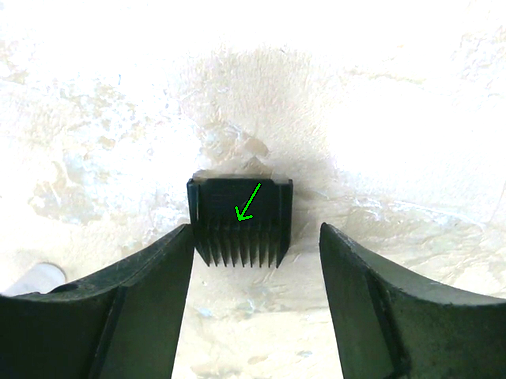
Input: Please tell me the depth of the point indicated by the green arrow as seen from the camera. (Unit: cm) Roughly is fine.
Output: 15 cm.
